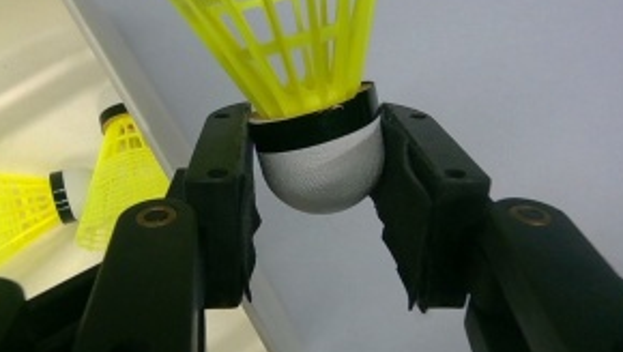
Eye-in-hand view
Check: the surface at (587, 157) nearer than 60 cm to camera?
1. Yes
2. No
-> 1
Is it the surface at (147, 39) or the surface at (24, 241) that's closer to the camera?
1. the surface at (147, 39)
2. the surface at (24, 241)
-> 2
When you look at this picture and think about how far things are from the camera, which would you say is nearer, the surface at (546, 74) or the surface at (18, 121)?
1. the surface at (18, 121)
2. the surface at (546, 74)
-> 1
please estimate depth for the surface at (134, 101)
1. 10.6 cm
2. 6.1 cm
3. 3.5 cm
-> 1
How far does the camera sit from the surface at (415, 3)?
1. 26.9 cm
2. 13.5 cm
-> 1
